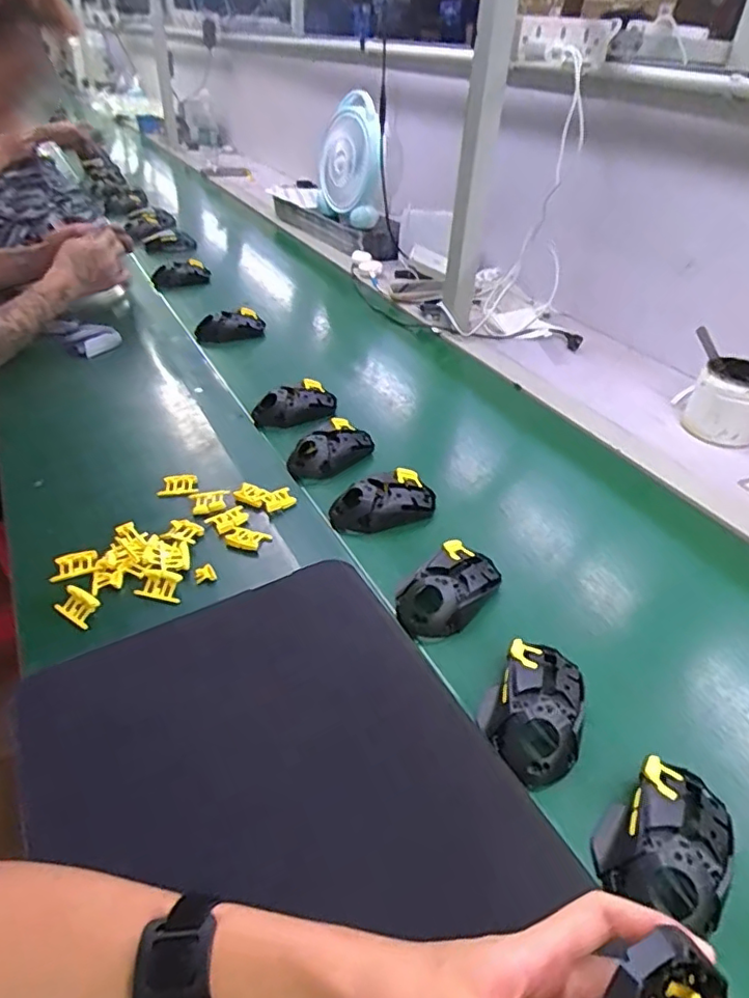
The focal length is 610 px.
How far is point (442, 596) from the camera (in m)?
0.54
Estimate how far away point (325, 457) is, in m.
0.72
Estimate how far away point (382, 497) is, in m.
0.65
